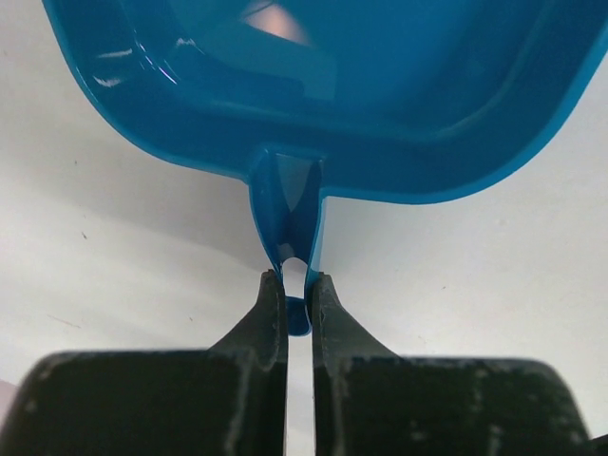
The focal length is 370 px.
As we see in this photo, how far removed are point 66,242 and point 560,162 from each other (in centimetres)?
22.0

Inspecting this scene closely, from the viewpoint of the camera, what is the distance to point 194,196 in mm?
146

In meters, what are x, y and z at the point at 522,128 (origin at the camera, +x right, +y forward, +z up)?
(0.048, 0.081, 0.023)

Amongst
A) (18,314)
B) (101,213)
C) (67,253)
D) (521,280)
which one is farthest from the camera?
(18,314)

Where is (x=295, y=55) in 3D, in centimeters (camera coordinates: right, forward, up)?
(-0.3, 10.0, 4.7)

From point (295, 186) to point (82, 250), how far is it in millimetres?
144

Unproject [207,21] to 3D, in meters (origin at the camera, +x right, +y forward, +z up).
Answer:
(-0.027, 0.099, 0.057)

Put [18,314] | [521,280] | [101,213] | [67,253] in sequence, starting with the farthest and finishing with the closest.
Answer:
[18,314] > [67,253] > [101,213] > [521,280]

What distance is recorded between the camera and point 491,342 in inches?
6.16

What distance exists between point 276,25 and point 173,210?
88mm

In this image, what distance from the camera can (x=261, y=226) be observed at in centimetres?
11.5

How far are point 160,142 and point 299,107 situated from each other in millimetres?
41

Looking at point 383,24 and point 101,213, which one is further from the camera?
point 101,213

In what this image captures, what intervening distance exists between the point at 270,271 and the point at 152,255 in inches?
2.99

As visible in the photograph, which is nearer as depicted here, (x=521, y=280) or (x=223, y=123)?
(x=223, y=123)

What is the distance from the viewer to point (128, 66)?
102 mm

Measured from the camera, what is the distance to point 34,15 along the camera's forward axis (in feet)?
0.37

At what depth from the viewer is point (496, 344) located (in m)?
0.16

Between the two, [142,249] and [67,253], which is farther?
[67,253]

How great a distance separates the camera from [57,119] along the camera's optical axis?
13.8 cm

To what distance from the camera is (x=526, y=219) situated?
0.11m

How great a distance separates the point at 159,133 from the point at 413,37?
0.07m

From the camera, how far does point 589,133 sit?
0.09 meters
